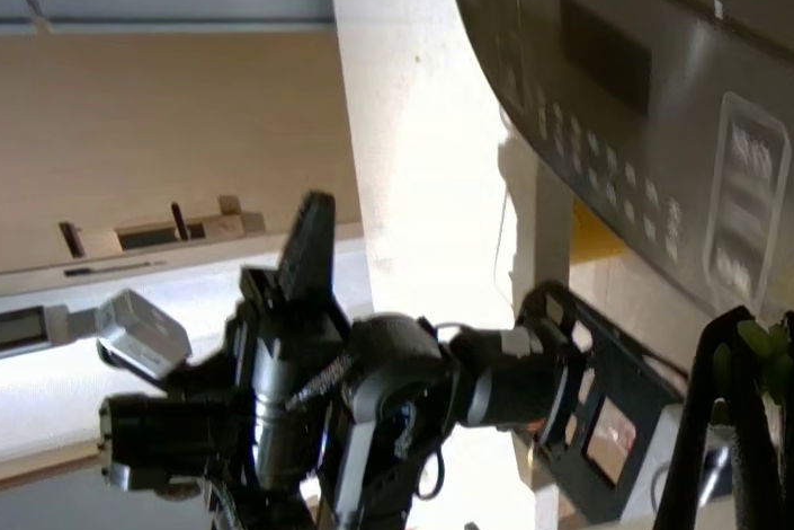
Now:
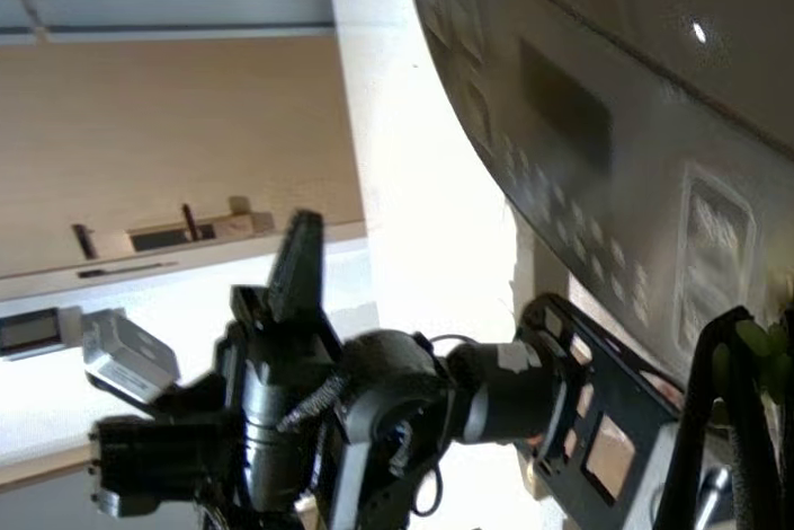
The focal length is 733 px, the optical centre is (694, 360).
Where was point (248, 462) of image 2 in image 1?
[255, 441]
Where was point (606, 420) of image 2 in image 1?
[607, 404]
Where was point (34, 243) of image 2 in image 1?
[21, 240]
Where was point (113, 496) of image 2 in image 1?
[124, 469]
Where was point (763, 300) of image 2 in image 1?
[792, 225]
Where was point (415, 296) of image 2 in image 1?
[413, 291]
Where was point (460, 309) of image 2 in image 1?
[458, 302]
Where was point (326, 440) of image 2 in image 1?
[332, 420]
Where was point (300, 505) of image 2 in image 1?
[304, 487]
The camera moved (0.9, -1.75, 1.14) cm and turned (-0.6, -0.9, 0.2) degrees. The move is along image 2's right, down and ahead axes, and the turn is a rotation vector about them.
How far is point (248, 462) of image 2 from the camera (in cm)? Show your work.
Same point in image 1: (255, 441)
Lens distortion: small
With the camera's turn undone = (255, 441) rotated by (0.6, 0.9, -0.2) degrees = (271, 434)
Disparity in y = 434 − 462 = -28 px
Pixels from centre = 434 − 360 = 74 px
Depth = (focal length × move down − pixels from centre × move ahead) / disparity = (733 × (-1.75) − 74 × 1.14) / (-28) = (-1282.75 − 84.36) / (-28) = -1367.11 / (-28) = 48.8 cm
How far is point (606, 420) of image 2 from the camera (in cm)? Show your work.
Same point in image 1: (607, 404)
Lens distortion: small
With the camera's turn undone = (607, 404) rotated by (0.6, 0.9, -0.2) degrees = (619, 397)
Disparity in y = 397 − 420 = -23 px
Pixels from centre = 397 − 360 = 37 px
Depth = (focal length × move down − pixels from centre × move ahead) / disparity = (733 × (-1.75) − 37 × 1.14) / (-23) = (-1282.75 − 42.18) / (-23) = -1324.93 / (-23) = 57.6 cm
